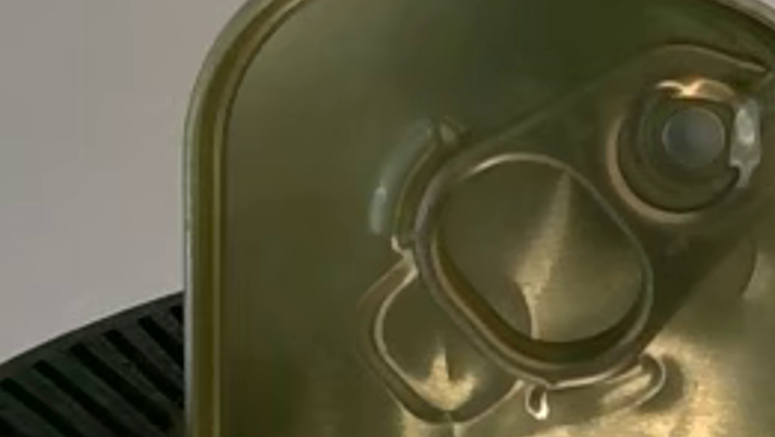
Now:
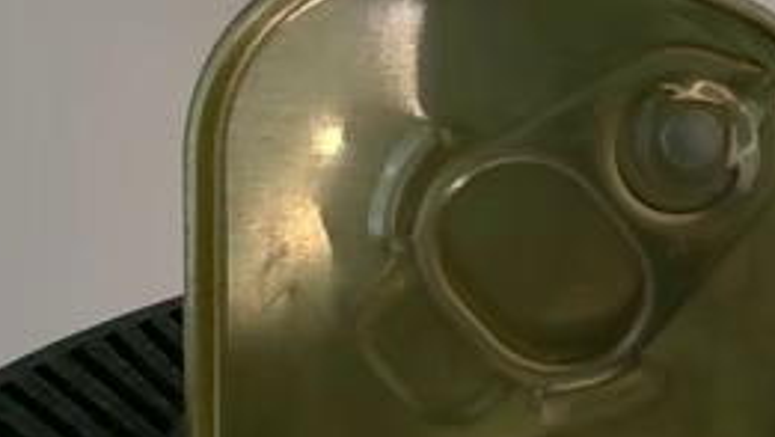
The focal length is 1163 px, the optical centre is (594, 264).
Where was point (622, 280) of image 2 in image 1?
moved
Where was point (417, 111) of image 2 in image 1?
moved
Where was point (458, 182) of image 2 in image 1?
moved
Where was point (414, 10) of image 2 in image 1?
moved
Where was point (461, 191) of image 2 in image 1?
moved
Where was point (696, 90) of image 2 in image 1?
moved
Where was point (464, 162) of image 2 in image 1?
moved
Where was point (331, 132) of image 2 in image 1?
moved
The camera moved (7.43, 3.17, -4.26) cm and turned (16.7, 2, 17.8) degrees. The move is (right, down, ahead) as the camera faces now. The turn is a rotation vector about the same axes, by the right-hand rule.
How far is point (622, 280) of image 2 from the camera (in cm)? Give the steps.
Match in image 1: it moved, so can't triangulate
Depth: about 9.9 cm
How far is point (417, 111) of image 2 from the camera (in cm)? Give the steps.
Match in image 1: it moved, so can't triangulate
Depth: about 9.6 cm
